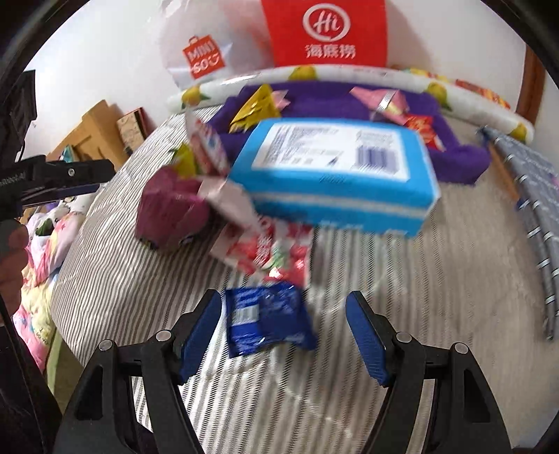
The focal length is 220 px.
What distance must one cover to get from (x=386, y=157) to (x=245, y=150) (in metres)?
0.11

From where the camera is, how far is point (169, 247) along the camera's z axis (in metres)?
0.17

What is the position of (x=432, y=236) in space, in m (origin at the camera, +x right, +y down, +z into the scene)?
(0.135, -0.001, 0.162)

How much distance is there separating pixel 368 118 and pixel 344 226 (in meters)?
0.21

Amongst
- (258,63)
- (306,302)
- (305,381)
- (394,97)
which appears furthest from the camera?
(258,63)

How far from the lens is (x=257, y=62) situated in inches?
13.50

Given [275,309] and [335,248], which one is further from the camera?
[335,248]

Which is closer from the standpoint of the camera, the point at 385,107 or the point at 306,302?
the point at 306,302

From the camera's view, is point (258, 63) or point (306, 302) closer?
point (306, 302)

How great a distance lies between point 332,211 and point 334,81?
0.971 ft

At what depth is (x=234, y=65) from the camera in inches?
12.96

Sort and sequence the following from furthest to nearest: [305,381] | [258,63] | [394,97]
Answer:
[258,63], [394,97], [305,381]

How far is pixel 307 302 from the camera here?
0.15m

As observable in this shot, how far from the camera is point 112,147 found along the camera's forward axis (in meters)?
0.62

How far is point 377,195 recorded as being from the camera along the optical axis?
0.14 metres

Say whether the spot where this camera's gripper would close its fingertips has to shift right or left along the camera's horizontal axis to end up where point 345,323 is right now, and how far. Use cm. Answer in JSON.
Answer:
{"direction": "right", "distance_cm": 4.3}

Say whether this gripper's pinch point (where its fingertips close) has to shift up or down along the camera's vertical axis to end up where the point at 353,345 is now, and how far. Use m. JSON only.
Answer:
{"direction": "down", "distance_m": 0.038}

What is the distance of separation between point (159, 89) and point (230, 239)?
2.364 ft

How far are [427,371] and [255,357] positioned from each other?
0.11 m

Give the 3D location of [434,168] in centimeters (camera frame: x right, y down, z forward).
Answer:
(16.3, -7.5, 18.2)

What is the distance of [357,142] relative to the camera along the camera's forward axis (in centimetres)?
15.0

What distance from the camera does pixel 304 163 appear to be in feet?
0.48

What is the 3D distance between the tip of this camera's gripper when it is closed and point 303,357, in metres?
0.05

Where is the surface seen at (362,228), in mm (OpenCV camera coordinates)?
(65, -7, 171)

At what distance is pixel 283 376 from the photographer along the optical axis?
0.12 metres

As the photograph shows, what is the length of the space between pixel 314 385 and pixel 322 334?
38 millimetres

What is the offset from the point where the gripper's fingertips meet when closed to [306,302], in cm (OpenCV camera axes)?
(1.6, 1.1, 2.2)
